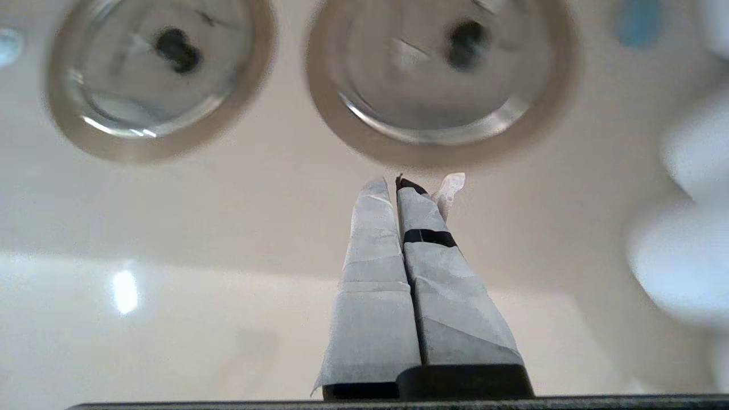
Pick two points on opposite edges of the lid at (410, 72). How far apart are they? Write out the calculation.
Real span ≈ 24.3 cm
Edges: (330, 72), (551, 72)
Apparent span = 551 - 330 = 221 px
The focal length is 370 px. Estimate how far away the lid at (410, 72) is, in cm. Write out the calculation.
Distance from the camera = focal length · real span / apparent span = 370 · 24.3 / 221 = 40.7 cm
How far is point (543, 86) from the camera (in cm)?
38.9
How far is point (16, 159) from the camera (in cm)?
45.9
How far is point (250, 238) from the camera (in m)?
0.39
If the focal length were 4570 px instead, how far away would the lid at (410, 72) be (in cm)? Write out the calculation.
Distance from the camera = focal length · real span / apparent span = 4570 · 24.3 / 221 = 502.5 cm
